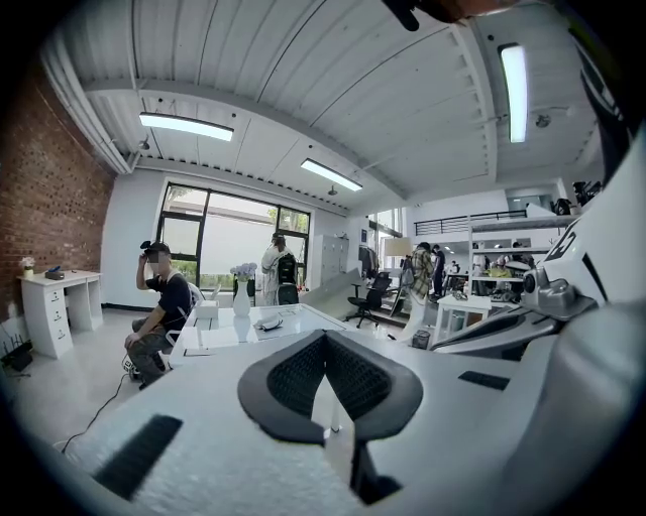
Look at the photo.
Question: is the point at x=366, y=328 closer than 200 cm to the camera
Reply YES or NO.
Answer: NO.

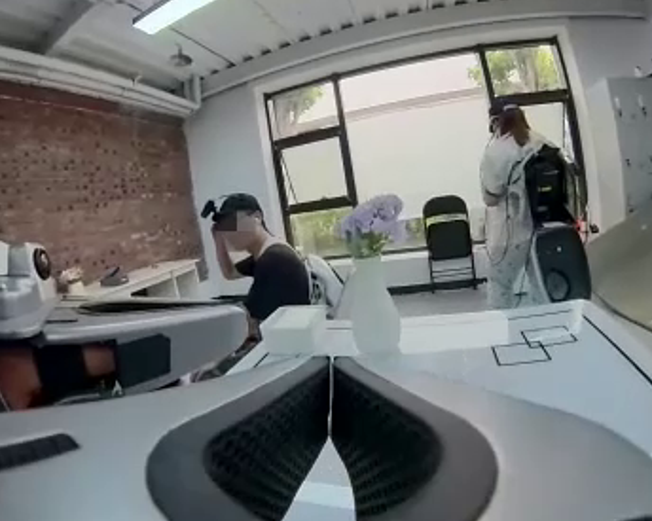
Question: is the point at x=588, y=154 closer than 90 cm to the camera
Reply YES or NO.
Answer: NO.

